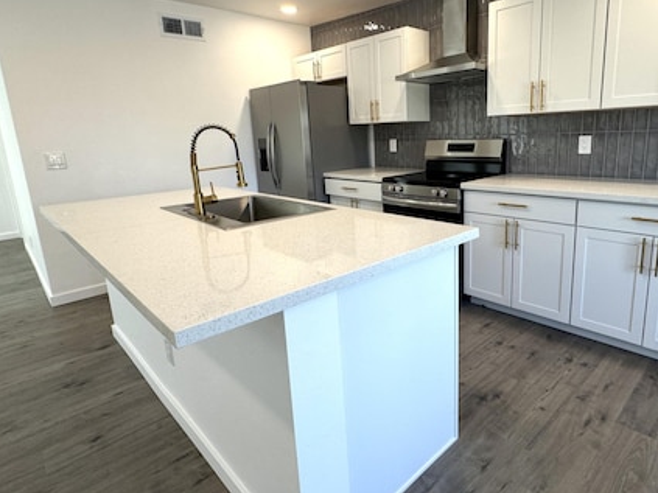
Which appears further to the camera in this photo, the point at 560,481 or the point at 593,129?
the point at 593,129

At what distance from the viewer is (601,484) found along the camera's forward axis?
4.78ft

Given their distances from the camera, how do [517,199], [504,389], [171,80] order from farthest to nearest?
[171,80] > [517,199] > [504,389]

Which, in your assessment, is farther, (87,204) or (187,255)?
(87,204)

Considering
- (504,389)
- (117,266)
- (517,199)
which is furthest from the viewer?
(517,199)

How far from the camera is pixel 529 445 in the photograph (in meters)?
1.69

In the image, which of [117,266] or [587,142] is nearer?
[117,266]

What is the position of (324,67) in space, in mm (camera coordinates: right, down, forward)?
(-23, -1752, 4332)

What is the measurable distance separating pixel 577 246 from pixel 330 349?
186 centimetres

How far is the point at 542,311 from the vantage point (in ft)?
8.52

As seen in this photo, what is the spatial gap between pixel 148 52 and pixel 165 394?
9.81ft

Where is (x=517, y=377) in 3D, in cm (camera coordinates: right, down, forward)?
(99, 69, 217)

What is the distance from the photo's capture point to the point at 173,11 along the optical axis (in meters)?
3.99

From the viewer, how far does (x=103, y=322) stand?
133 inches

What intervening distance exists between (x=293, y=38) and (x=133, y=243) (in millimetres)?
3771

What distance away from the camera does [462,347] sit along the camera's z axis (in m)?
2.53

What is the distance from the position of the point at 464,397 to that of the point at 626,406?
738 millimetres

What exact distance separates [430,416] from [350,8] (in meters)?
3.79

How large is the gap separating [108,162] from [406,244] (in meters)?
3.31

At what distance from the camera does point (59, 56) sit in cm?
359

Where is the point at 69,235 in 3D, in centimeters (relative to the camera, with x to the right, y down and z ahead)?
(-104, -4, 193)

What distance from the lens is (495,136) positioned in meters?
3.32

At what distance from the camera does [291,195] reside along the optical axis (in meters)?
4.32
